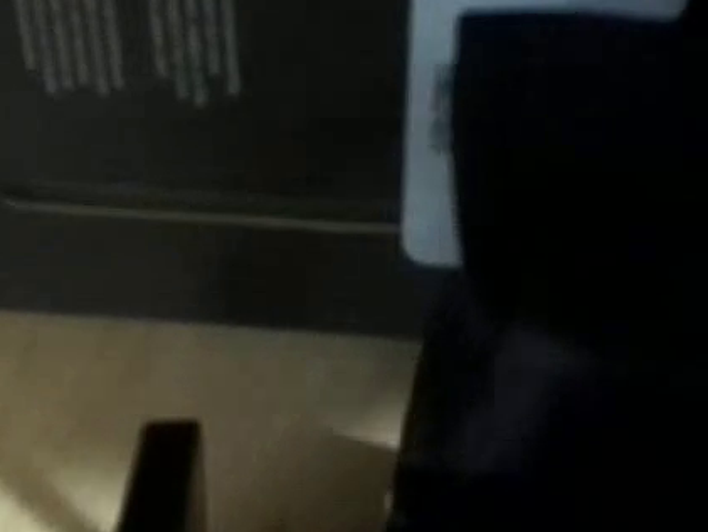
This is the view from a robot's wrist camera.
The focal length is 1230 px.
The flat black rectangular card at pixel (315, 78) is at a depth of 5.9 inches.
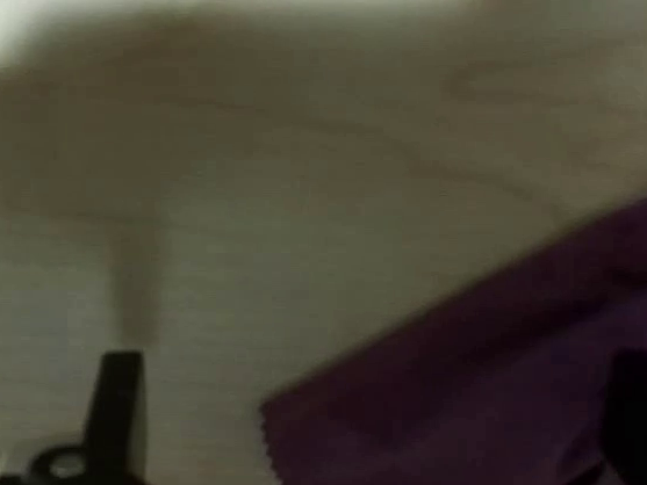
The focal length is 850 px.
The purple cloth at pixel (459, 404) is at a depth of 7.1 inches.
